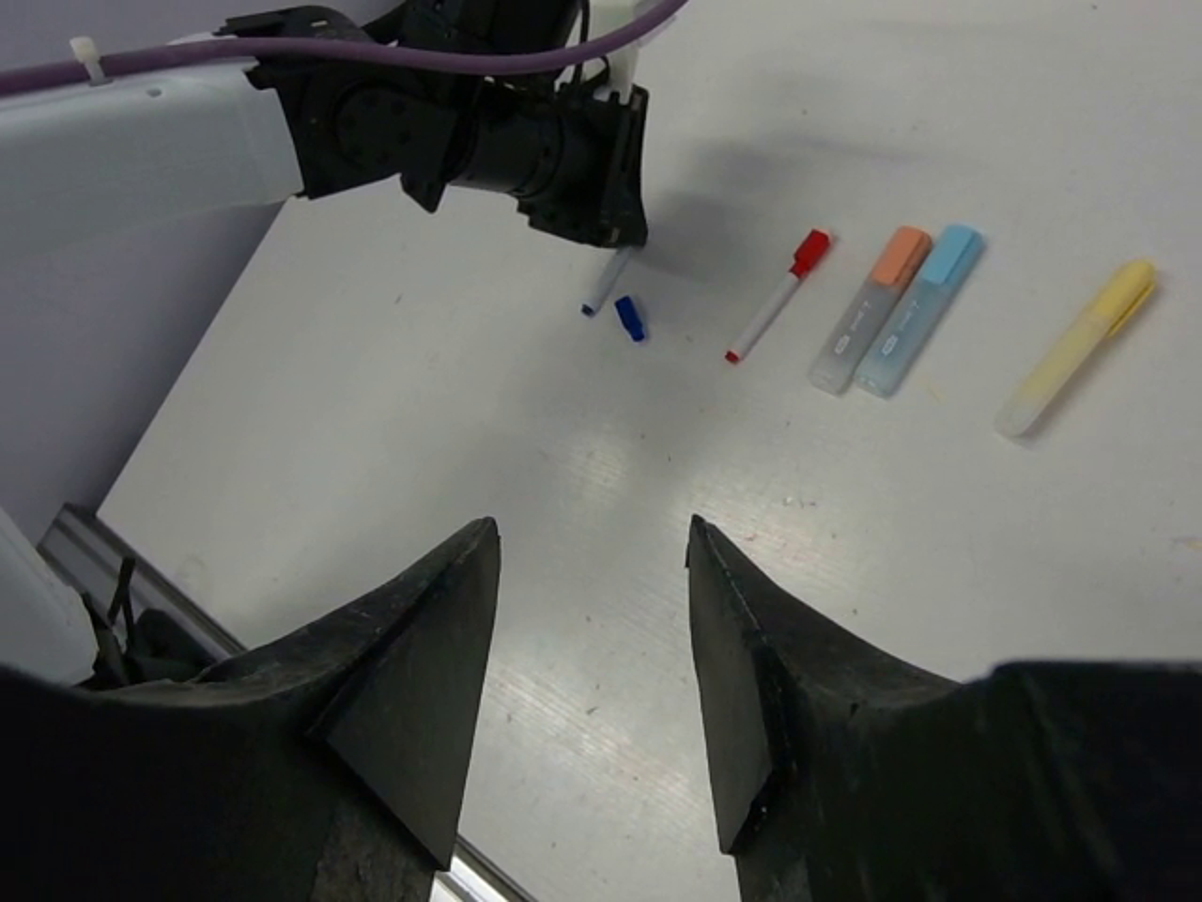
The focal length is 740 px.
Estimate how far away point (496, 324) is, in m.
0.592
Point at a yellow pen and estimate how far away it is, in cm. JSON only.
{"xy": [1133, 282], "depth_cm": 39.8}
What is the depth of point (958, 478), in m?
0.417
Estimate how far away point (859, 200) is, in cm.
50.0
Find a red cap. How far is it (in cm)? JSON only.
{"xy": [816, 245], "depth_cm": 49.0}
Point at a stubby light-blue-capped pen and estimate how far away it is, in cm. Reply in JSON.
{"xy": [958, 252], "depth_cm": 44.6}
